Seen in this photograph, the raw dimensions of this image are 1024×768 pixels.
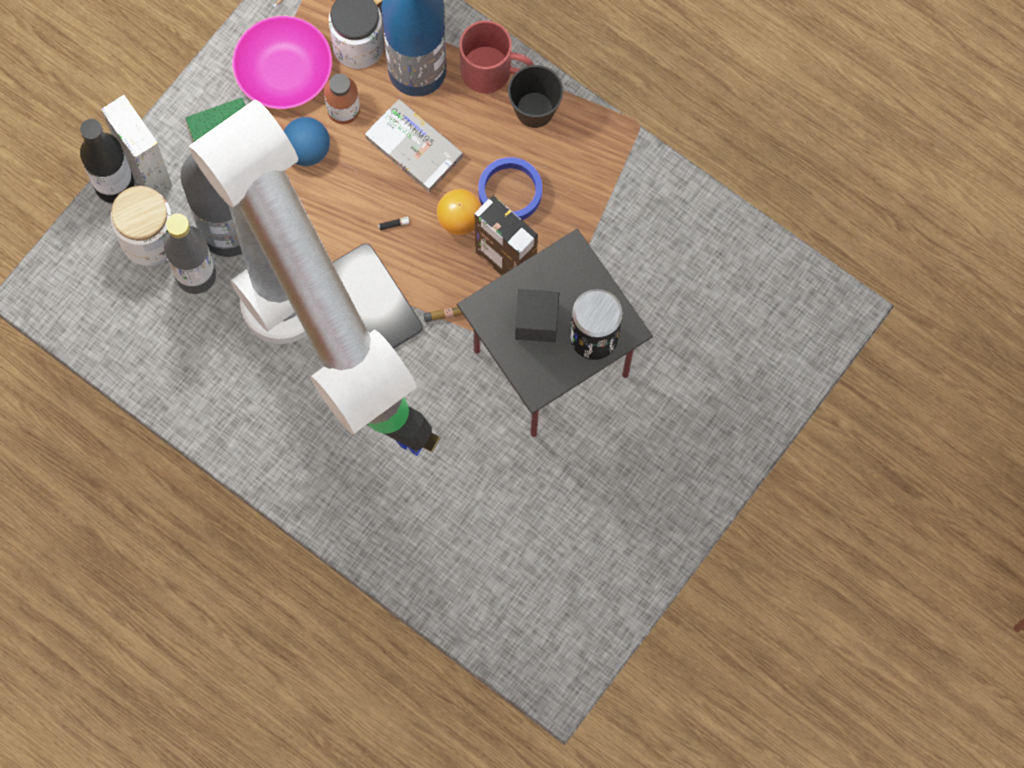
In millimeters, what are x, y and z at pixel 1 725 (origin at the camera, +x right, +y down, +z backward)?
(-837, 560, -4198)

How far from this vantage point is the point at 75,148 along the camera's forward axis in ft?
14.631

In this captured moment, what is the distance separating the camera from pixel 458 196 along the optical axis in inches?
146.54

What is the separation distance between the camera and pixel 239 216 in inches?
127.73

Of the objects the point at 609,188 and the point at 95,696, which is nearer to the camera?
the point at 609,188

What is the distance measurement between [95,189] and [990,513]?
1601 millimetres

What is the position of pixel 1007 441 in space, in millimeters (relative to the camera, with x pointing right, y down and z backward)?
(840, 97, -4336)

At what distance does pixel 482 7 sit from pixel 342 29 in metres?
0.847

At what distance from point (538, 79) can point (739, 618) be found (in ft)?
3.342

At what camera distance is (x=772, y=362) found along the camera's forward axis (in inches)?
146.61

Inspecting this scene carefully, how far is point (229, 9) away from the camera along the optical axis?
4.530 m

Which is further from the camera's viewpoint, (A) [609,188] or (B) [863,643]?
(B) [863,643]

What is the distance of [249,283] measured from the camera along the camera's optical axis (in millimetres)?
3604

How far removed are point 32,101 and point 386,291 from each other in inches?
41.55

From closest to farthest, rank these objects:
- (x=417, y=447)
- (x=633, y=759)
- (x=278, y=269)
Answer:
(x=278, y=269)
(x=417, y=447)
(x=633, y=759)

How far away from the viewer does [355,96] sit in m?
3.747

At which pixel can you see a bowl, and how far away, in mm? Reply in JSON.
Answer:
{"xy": [282, 62], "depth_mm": 3834}

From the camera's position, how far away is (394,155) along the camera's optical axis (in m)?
3.777
